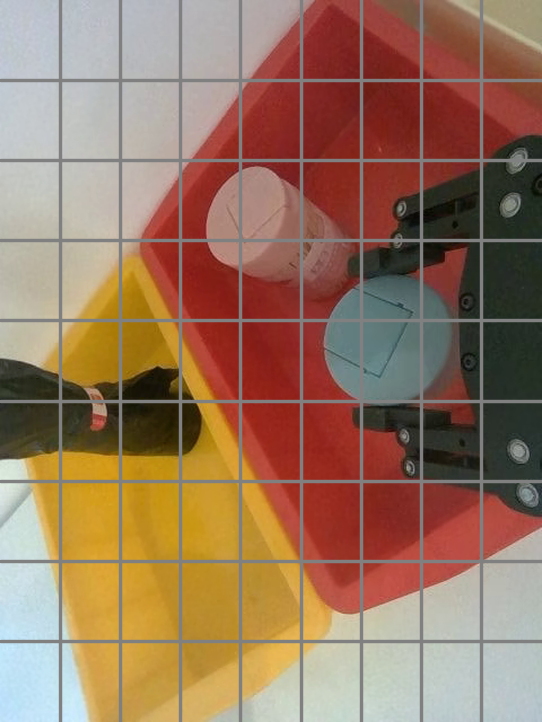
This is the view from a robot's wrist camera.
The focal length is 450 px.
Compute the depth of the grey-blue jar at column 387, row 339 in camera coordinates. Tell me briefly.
6.3 in.
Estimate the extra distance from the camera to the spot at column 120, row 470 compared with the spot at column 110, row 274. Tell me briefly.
2.1 in more distance.
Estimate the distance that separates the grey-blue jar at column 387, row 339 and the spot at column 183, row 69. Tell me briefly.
Looks like 7.0 in.
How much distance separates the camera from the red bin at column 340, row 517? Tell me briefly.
I'd estimate 8.2 in.
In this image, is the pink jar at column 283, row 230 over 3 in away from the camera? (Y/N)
Y
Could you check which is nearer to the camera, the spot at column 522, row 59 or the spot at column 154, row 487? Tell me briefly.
The spot at column 522, row 59 is closest.
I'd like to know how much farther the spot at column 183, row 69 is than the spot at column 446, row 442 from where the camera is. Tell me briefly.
By about 3.5 in.
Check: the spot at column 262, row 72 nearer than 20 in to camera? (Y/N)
Y
